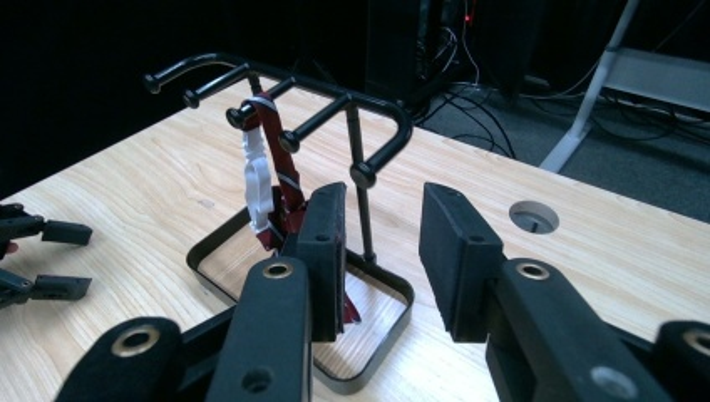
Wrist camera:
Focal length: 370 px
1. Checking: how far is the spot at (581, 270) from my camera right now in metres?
Roughly 0.333 m from the viewpoint.
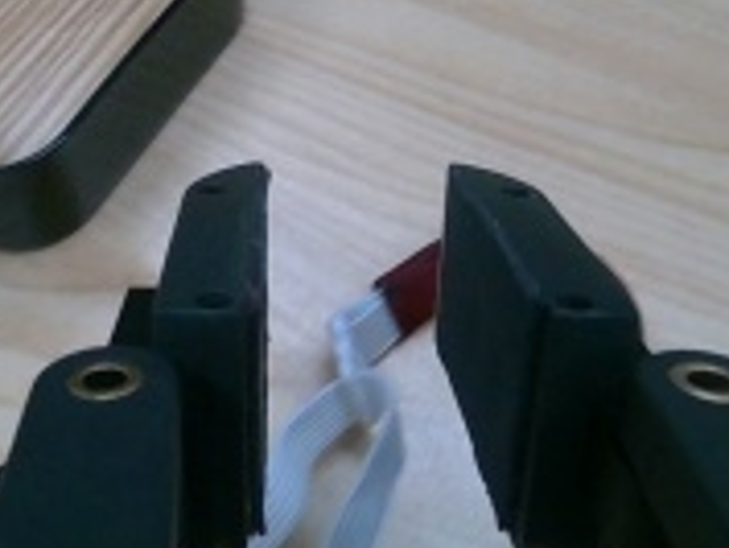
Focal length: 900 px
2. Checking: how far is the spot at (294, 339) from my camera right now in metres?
Roughly 0.181 m from the viewpoint.
